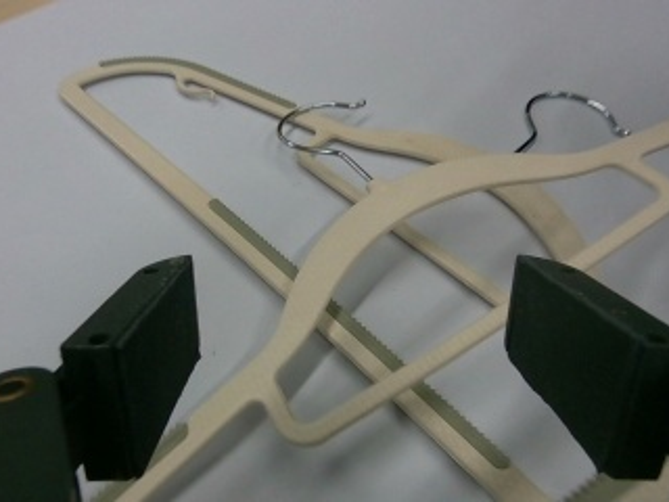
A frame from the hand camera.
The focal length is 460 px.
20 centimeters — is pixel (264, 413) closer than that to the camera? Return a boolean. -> True
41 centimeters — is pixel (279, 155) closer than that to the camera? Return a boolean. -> True
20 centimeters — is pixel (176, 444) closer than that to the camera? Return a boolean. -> True
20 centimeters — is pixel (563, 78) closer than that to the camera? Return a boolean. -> False
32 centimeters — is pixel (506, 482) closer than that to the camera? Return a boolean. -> True
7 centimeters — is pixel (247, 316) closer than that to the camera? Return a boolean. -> False
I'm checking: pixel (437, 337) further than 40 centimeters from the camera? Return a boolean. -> False
